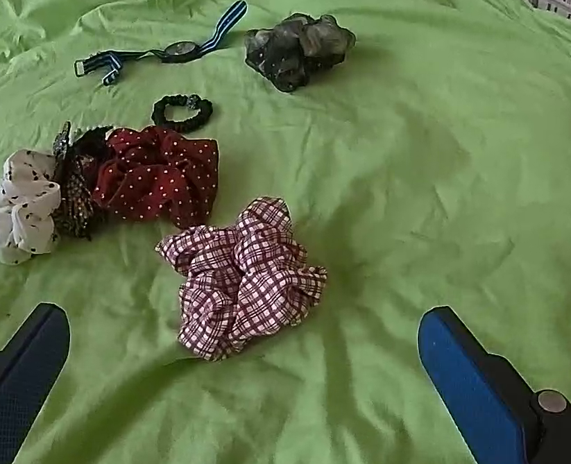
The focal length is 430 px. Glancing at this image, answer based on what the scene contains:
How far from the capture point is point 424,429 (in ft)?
0.524

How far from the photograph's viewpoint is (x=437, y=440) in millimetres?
155

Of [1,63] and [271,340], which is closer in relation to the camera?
[271,340]

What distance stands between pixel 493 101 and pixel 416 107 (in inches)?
2.66

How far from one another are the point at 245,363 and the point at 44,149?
278mm

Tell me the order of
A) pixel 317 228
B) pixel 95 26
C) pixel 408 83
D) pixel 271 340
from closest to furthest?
pixel 271 340, pixel 317 228, pixel 408 83, pixel 95 26

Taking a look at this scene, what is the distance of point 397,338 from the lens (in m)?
0.195

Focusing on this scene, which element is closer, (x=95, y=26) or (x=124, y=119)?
(x=124, y=119)

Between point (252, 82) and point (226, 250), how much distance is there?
22.6 centimetres

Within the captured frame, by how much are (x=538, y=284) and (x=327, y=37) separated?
24.4 cm

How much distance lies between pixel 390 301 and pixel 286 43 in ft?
0.718

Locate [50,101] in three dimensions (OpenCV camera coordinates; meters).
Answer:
(-0.251, -0.136, 0.390)

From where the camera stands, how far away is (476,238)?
23.2 centimetres

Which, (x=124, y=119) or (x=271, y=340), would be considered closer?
(x=271, y=340)

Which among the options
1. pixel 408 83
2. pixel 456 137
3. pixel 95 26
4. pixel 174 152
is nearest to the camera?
pixel 174 152

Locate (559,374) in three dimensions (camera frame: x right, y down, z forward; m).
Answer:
(0.134, 0.073, 0.168)

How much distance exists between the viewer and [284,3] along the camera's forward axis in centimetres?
45.1

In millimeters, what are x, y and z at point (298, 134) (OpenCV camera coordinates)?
(10, -74, 316)

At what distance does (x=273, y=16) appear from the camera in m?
0.454

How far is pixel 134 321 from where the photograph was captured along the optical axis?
0.712 ft

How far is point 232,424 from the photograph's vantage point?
0.171 m

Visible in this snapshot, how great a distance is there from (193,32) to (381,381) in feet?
1.476

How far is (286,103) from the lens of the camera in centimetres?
34.7
